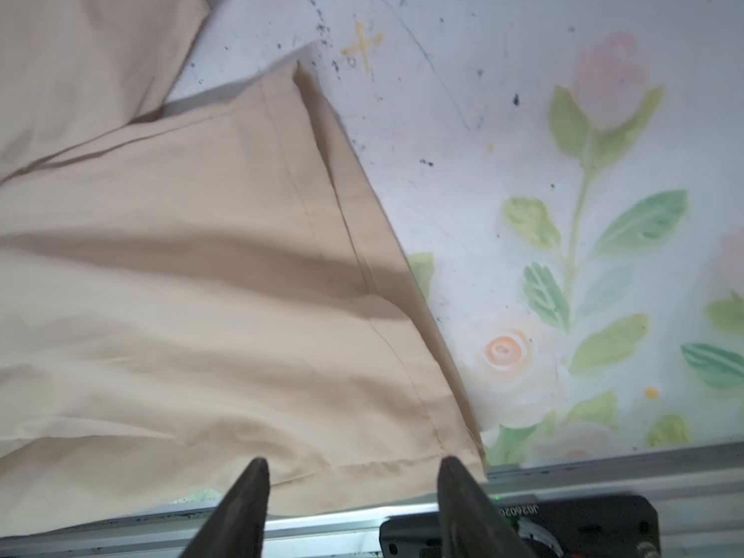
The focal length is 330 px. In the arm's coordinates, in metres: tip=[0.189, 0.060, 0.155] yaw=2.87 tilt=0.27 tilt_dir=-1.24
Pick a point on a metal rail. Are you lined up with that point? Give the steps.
Metal rail: at (660, 465)
Spot straight below the gripper: (383, 308)
Gap right in the image ~ 0.199 m
Gap up in the image ~ -0.103 m
Image right, in the arm's axes = (cos(yaw), sin(yaw)) = (cos(2.87), sin(2.87)) = (-0.963, 0.268)
Image up, in the arm's axes = (-sin(yaw), cos(yaw)) = (-0.268, -0.963)
Move = gap right * image right + gap up * image up = 0.199 * (-0.963, 0.268) + (-0.103) * (-0.268, -0.963) = (-0.164, 0.153) m
New position = tip + move = (0.189, 0.060) + (-0.164, 0.153) = (0.025, 0.213) m
Distance to move = sqrt((-0.164)**2 + 0.153**2) = 0.224 m
Lined up (within 0.02 m)? 0.224 >= 0.02, so no
